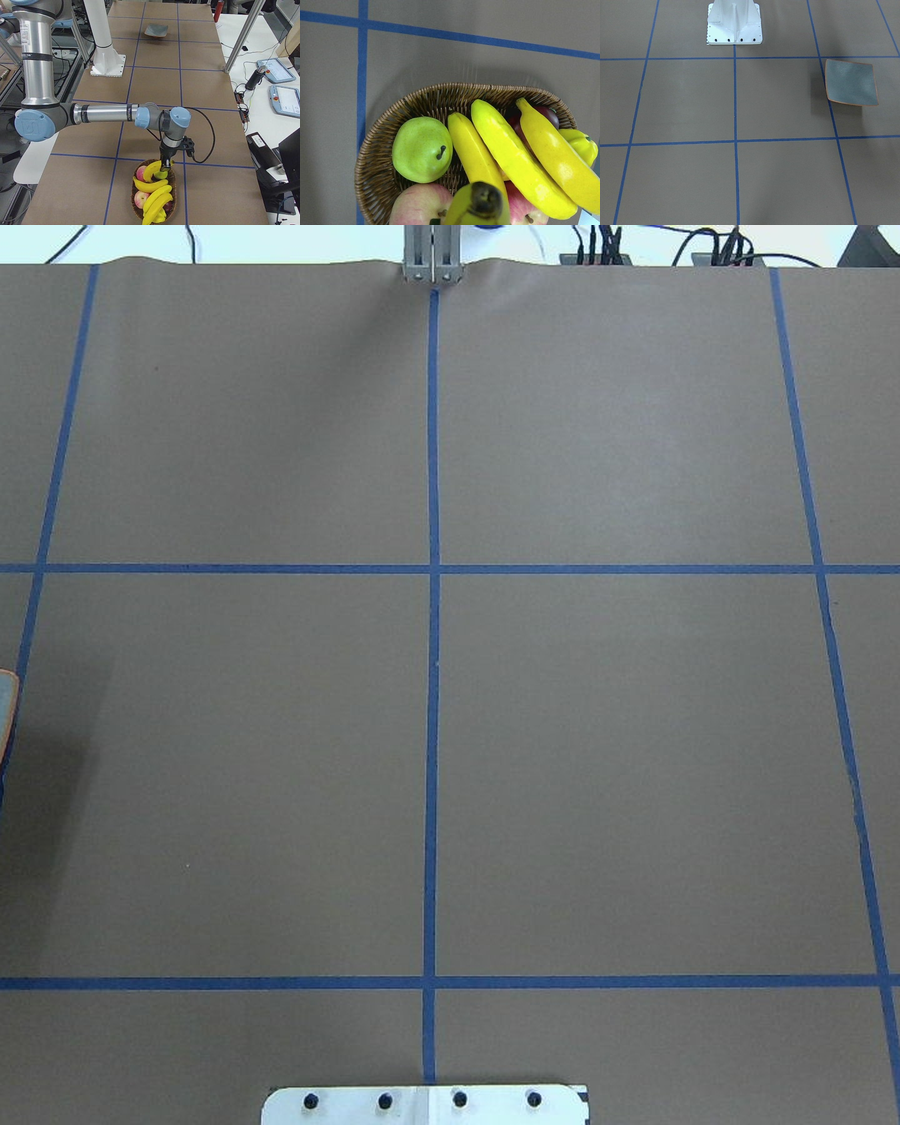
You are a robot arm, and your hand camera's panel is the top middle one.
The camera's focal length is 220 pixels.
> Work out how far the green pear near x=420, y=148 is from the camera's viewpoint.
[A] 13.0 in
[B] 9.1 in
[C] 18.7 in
B
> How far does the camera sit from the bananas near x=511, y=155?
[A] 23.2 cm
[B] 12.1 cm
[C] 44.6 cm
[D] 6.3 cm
A
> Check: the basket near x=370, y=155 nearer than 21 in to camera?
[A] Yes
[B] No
A
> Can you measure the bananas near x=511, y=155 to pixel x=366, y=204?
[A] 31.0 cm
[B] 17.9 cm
B
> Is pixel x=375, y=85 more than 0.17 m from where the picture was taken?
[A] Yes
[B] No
A
